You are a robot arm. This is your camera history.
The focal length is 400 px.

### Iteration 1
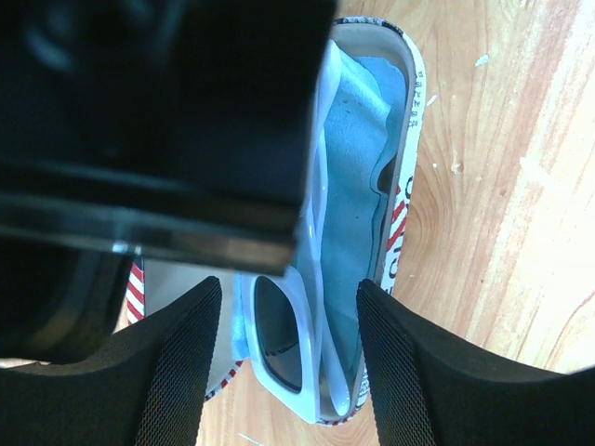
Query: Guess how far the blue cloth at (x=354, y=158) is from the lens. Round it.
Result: 0.14 meters.
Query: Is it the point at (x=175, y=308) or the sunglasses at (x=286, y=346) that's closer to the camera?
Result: The point at (x=175, y=308).

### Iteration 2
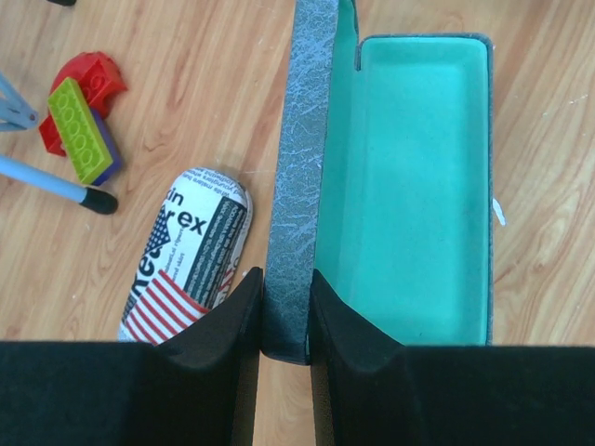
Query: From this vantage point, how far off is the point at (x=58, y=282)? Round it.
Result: 0.37 meters.
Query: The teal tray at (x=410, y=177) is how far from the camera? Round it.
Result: 0.21 meters.
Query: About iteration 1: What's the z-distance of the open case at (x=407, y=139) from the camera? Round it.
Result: 0.12 meters.

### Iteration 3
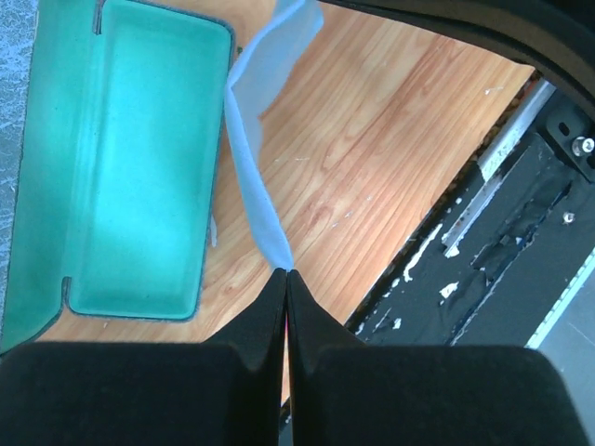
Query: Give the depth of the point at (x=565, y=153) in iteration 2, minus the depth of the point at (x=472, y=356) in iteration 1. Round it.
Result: 0.14 meters.
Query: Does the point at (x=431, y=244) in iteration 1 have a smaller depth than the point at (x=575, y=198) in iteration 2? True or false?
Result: True.
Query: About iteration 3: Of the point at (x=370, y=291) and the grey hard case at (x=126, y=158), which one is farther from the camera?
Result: The point at (x=370, y=291).
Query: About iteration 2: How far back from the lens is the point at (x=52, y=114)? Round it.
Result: 0.35 meters.
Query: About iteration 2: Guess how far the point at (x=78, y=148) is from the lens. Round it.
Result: 0.33 meters.
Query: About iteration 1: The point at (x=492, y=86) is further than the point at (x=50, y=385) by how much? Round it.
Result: 0.10 meters.
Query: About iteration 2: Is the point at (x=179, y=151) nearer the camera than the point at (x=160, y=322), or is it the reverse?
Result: The point at (x=160, y=322).
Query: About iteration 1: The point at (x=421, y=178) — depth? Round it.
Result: 0.16 meters.
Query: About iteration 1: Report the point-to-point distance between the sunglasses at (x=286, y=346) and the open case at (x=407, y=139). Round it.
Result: 0.09 meters.
